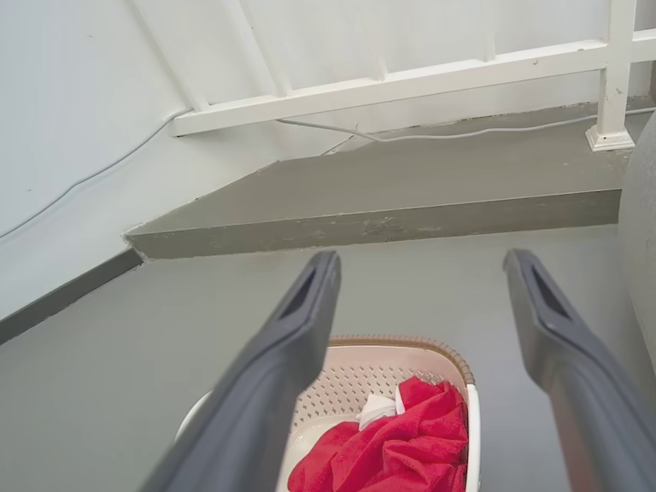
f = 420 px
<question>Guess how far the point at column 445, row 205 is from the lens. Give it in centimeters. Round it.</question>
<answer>70 centimeters</answer>
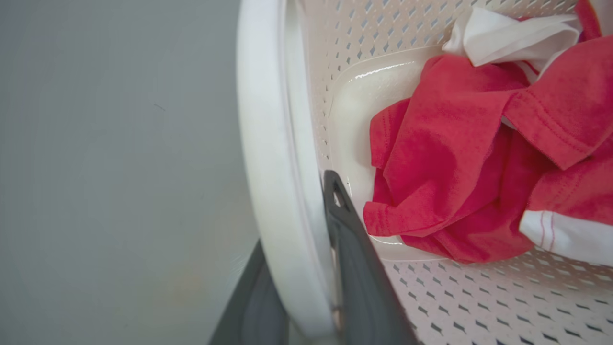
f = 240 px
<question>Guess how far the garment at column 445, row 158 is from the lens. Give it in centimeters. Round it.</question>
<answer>14 centimeters</answer>
